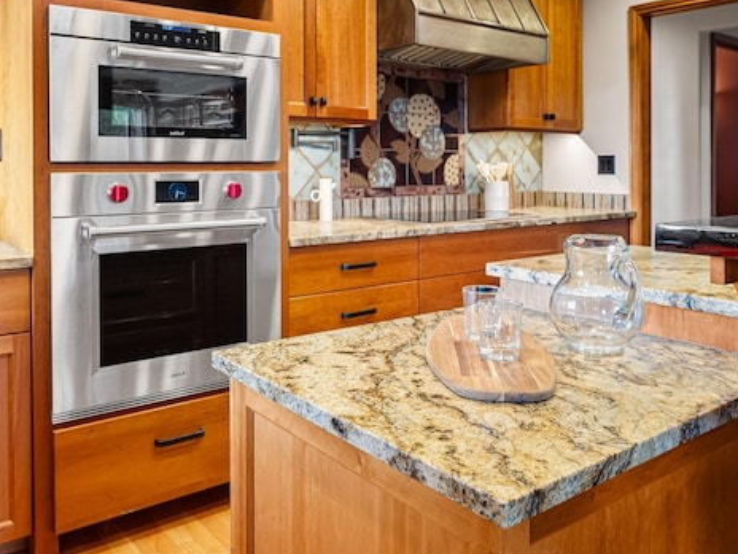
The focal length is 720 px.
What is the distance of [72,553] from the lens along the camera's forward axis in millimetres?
2207

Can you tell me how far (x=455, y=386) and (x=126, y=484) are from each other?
1.56m

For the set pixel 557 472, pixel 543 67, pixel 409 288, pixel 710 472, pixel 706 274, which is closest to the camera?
pixel 557 472

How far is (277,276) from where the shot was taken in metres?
2.51

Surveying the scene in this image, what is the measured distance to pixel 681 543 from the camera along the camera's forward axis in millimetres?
1058

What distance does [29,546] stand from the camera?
86.0 inches

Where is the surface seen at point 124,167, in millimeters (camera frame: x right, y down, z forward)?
(-742, -331, 2155)

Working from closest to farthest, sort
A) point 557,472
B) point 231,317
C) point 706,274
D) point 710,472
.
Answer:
1. point 557,472
2. point 710,472
3. point 706,274
4. point 231,317

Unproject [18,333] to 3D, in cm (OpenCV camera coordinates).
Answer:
(-101, 16, 205)

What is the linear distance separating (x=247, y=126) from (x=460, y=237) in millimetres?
1196

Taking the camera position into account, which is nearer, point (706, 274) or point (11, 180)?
point (706, 274)

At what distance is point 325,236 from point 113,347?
885 millimetres

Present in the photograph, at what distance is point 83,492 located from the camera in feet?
7.06

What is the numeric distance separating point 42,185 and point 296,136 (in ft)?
5.00

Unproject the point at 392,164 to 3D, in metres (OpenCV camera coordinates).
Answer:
(0.12, -0.59, 3.76)

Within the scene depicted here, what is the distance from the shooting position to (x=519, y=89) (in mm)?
3931

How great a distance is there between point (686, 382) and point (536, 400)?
0.93 feet

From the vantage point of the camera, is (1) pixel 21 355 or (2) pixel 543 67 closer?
(1) pixel 21 355

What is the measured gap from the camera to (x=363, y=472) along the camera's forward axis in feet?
3.16

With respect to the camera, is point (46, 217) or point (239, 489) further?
point (46, 217)

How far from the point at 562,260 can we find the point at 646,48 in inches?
105

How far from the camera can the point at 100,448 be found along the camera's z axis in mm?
2171

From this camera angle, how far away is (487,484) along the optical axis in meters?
0.75
